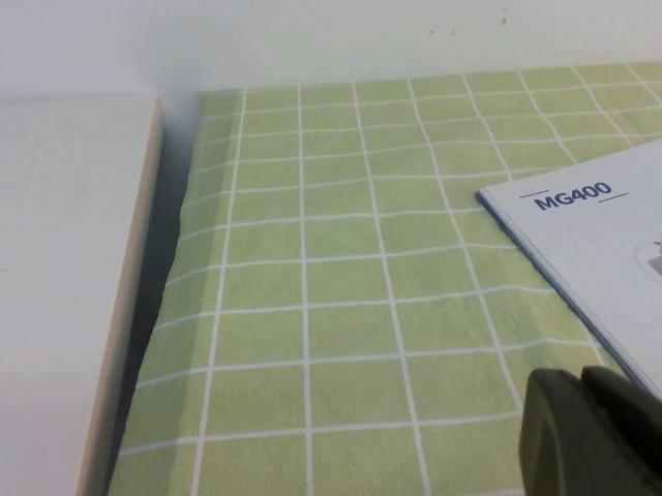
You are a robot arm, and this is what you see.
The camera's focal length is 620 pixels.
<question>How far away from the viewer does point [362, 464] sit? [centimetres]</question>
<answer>About 27.6 cm</answer>
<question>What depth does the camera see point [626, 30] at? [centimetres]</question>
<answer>About 58.3 cm</answer>
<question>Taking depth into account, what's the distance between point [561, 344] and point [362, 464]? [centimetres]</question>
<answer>About 12.4 cm</answer>
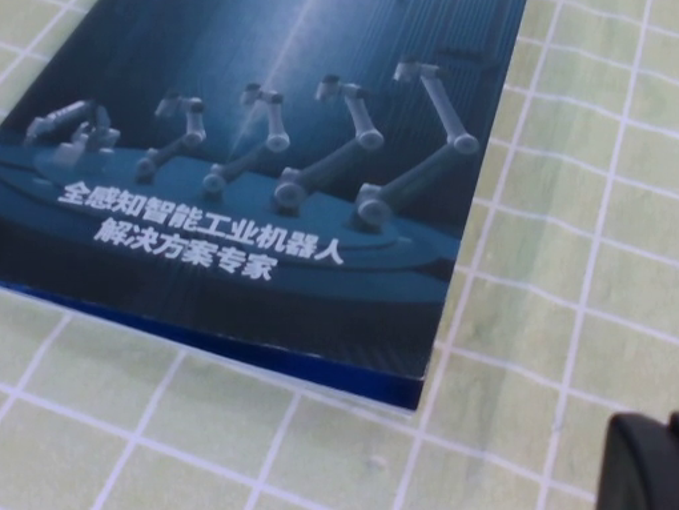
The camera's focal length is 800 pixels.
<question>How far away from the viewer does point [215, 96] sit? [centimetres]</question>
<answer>About 37.2 cm</answer>
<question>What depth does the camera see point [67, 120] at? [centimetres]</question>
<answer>About 35.9 cm</answer>
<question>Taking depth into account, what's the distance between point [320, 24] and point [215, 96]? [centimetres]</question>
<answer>About 7.4 cm</answer>
